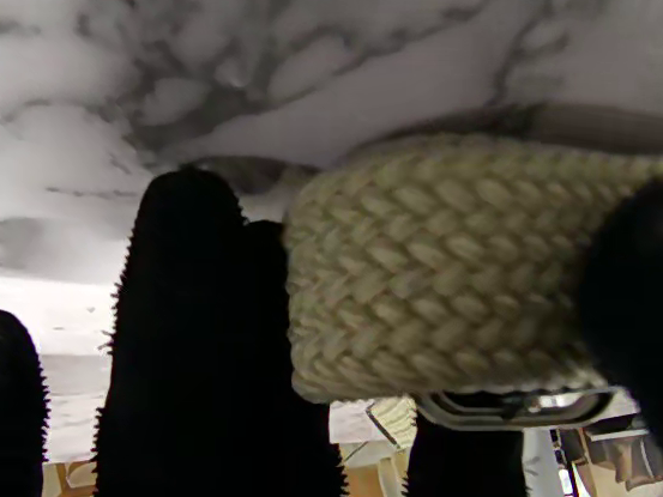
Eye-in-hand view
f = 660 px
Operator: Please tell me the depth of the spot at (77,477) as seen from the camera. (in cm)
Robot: 63.4 cm
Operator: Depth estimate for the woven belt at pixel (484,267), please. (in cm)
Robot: 8.2 cm
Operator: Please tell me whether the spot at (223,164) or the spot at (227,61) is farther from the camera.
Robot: the spot at (223,164)
